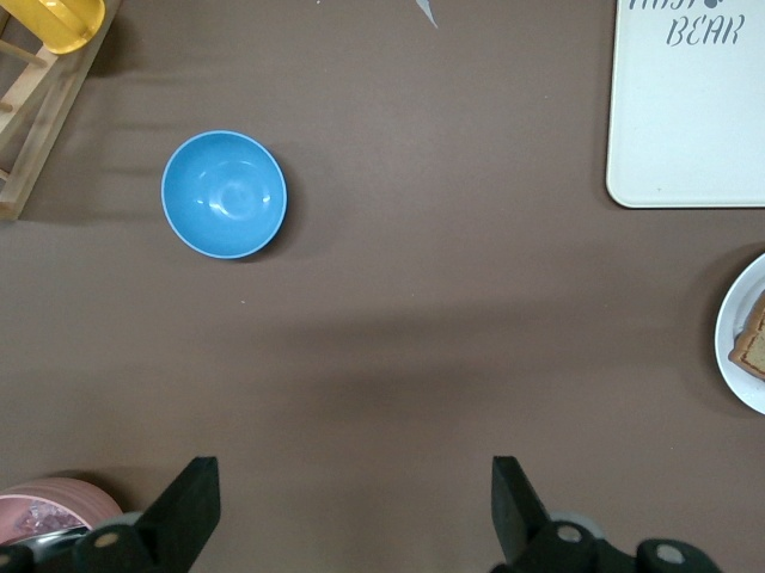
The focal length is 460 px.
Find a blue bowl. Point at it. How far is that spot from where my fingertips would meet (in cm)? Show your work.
Where the fingertips would meet: pixel (357, 466), depth ≈ 16.4 cm
Blue bowl: pixel (224, 190), depth ≈ 52.5 cm
Forward = object depth − fingertip depth = 52.5 − 16.4 = 36.1 cm
Right of the fingertips ≈ -17.4 cm
Down from the fingertips ≈ -17.8 cm
Straight-line distance = √(forward² + right² + down²) = √(36.1² + (-17.4)² + (-17.8)²) = 43.8 cm
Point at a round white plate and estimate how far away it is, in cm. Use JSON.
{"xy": [747, 287], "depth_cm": 53.1}
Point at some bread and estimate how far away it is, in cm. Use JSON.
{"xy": [747, 352], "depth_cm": 52.3}
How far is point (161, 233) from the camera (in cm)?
54.4
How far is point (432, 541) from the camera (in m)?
0.60
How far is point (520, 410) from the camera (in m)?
0.57
